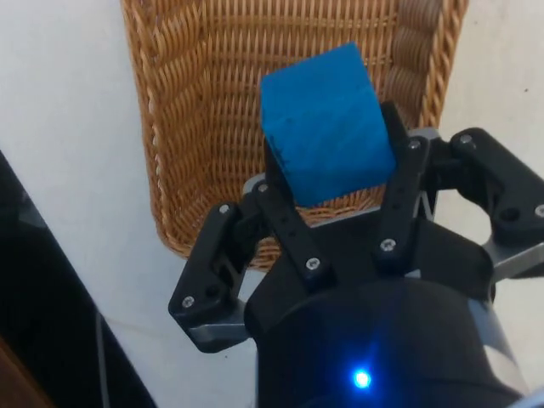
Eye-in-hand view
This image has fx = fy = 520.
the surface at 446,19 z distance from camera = 0.27 m
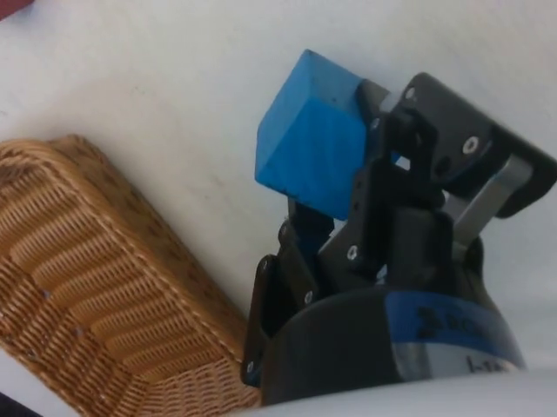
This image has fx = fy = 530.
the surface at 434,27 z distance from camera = 0.31 m
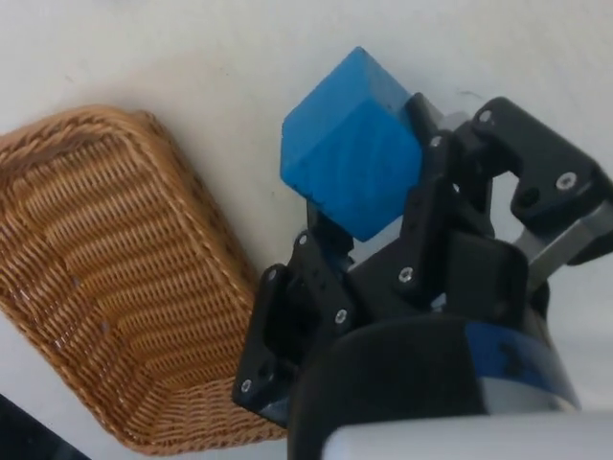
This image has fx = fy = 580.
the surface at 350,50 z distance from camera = 0.35 m
